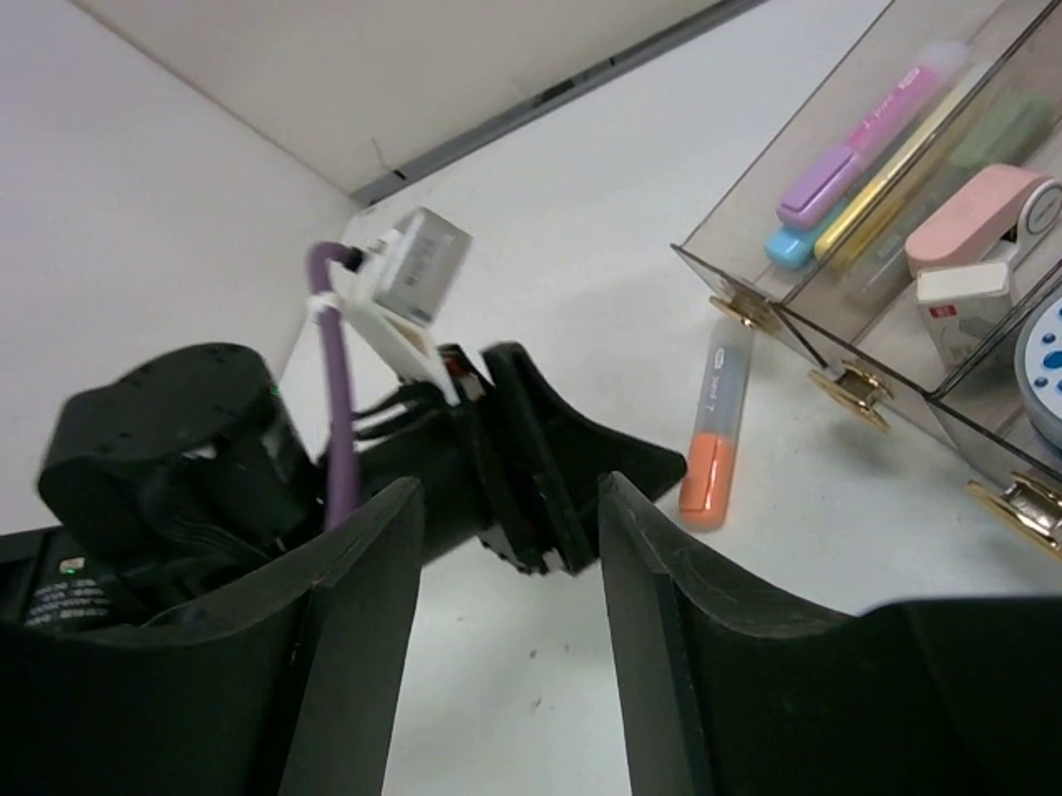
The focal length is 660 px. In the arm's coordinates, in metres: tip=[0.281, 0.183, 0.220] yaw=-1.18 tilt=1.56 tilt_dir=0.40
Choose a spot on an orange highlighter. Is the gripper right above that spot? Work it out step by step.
Orange highlighter: pixel (714, 448)
Spot straight below the gripper: (844, 674)
Error right in the picture ≈ -0.024 m
Error up in the picture ≈ 0.112 m
Picture right, in the arm's axes = (cos(yaw), sin(yaw)) = (cos(-1.18), sin(-1.18)) = (0.381, -0.925)
Picture up, in the arm's axes = (-sin(yaw), cos(yaw)) = (0.925, 0.381)
Move = error right · picture right + error up · picture up = -0.024 · (0.381, -0.925) + 0.112 · (0.925, 0.381) = (0.094, 0.065) m
Target = tip + move = (0.281, 0.183) + (0.094, 0.065) = (0.375, 0.248) m
Length of the move = √(0.094² + 0.065²) = 0.114 m
Lined up (within 0.02 m)? 0.114 ≥ 0.02, so no
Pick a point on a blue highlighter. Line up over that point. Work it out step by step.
Blue highlighter: pixel (790, 247)
Spot straight below the gripper: (844, 674)
Error right in the picture ≈ 0.047 m, ignoring height (the point only appears left of the landing spot because of the viewpoint)
Error up in the picture ≈ 0.200 m
Picture right, in the arm's axes = (cos(yaw), sin(yaw)) = (cos(-1.18), sin(-1.18)) = (0.381, -0.925)
Picture up, in the arm's axes = (-sin(yaw), cos(yaw)) = (0.925, 0.381)
Move = error right · picture right + error up · picture up = 0.047 · (0.381, -0.925) + 0.200 · (0.925, 0.381) = (0.203, 0.033) m
Target = tip + move = (0.281, 0.183) + (0.203, 0.033) = (0.484, 0.216) m
Length of the move = √(0.203² + 0.033²) = 0.206 m
Already lined up (within 0.02 m)? 0.206 ≥ 0.02, so no
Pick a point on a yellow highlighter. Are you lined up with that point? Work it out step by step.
Yellow highlighter: pixel (847, 236)
Spot straight below the gripper: (844, 674)
Error right in the picture ≈ 0.073 m
Error up in the picture ≈ 0.180 m
Picture right, in the arm's axes = (cos(yaw), sin(yaw)) = (cos(-1.18), sin(-1.18)) = (0.381, -0.925)
Picture up, in the arm's axes = (-sin(yaw), cos(yaw)) = (0.925, 0.381)
Move = error right · picture right + error up · picture up = 0.073 · (0.381, -0.925) + 0.180 · (0.925, 0.381) = (0.194, 0.001) m
Target = tip + move = (0.281, 0.183) + (0.194, 0.001) = (0.475, 0.184) m
Length of the move = √(0.194² + 0.001²) = 0.194 m
Lined up (within 0.02 m)? 0.194 ≥ 0.02, so no
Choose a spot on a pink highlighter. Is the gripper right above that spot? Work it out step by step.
Pink highlighter: pixel (838, 166)
Spot straight below the gripper: (844, 674)
Error right in the picture ≈ 0.085 m
Error up in the picture ≈ 0.218 m
Picture right, in the arm's axes = (cos(yaw), sin(yaw)) = (cos(-1.18), sin(-1.18)) = (0.381, -0.925)
Picture up, in the arm's axes = (-sin(yaw), cos(yaw)) = (0.925, 0.381)
Move = error right · picture right + error up · picture up = 0.085 · (0.381, -0.925) + 0.218 · (0.925, 0.381) = (0.234, 0.004) m
Target = tip + move = (0.281, 0.183) + (0.234, 0.004) = (0.515, 0.187) m
Length of the move = √(0.234² + 0.004²) = 0.234 m
Lined up (within 0.02 m)? 0.234 ≥ 0.02, so no
